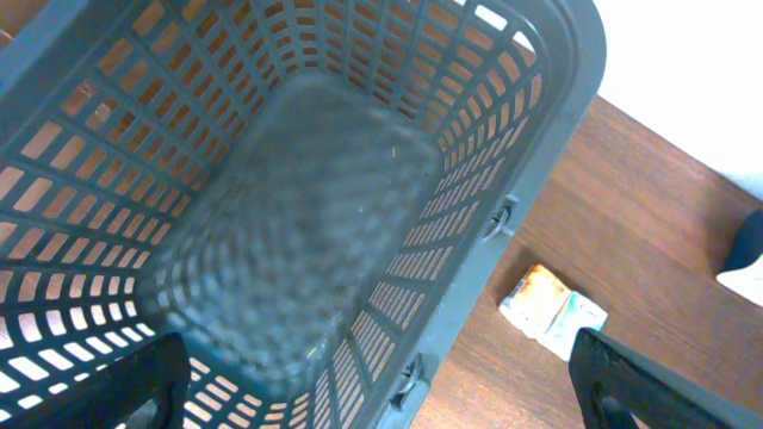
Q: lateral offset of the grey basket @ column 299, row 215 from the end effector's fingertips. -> Left by 10.1 centimetres.
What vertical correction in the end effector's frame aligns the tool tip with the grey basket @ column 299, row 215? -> Down by 13.4 centimetres.
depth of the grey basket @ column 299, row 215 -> 47.0 centimetres.
